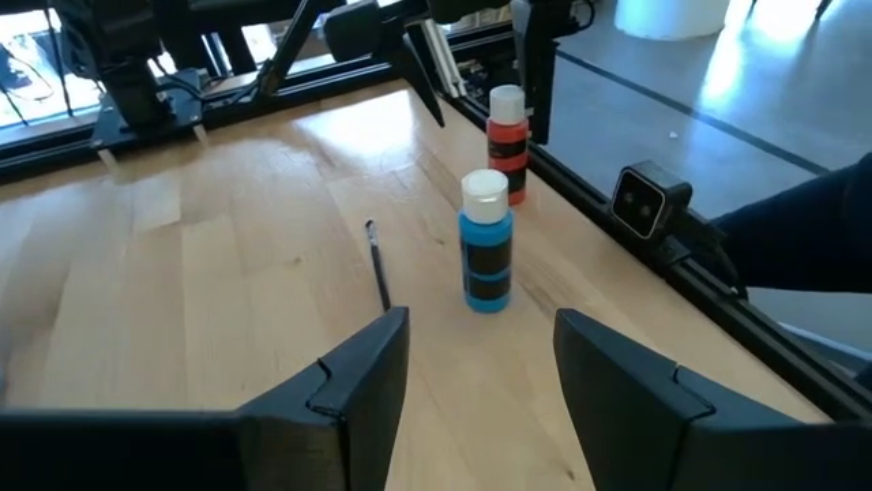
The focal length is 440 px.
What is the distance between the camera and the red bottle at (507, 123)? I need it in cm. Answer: Approximately 34.7cm.
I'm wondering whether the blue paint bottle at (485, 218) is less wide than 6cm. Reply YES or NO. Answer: YES
